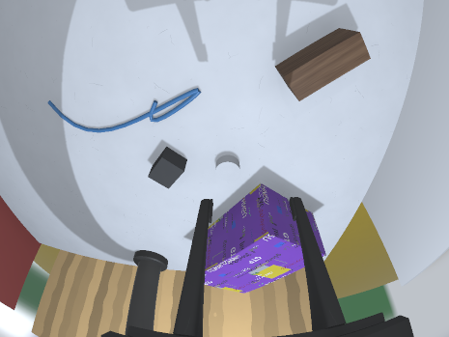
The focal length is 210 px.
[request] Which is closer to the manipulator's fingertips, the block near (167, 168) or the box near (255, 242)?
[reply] The box
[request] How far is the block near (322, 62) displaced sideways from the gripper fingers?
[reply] Right 0.069 m
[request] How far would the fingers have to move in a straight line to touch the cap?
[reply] 0.132 m
